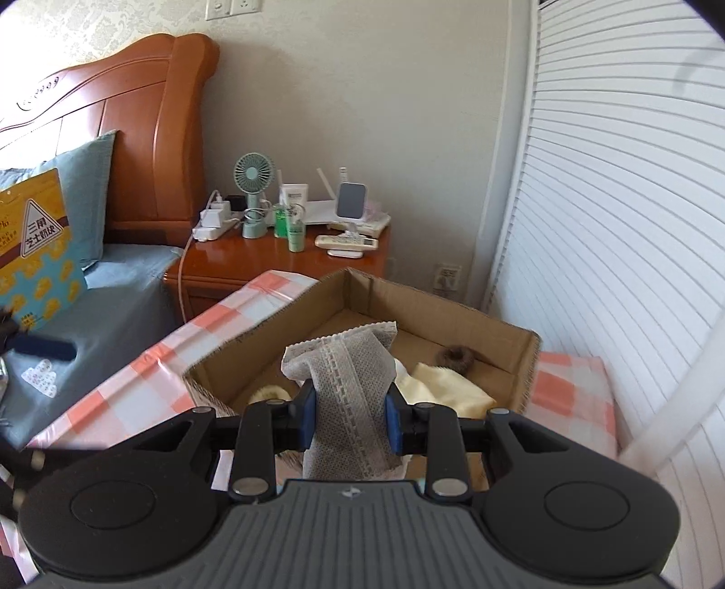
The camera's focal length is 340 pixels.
Tell me the distance from the viewpoint to the surface at x=132, y=144. (in meters) Format: JSON
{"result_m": 0.699}

distance camera the surface at x=119, y=304
(in meters) Format: JSON
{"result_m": 0.595}

How far is the surface at x=194, y=182 away from the surface at x=174, y=284 in meters? Format: JSON
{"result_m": 0.305}

How far is the surface at x=174, y=284 from me, looking through this camera in meters? Format: JSON
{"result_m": 0.655}

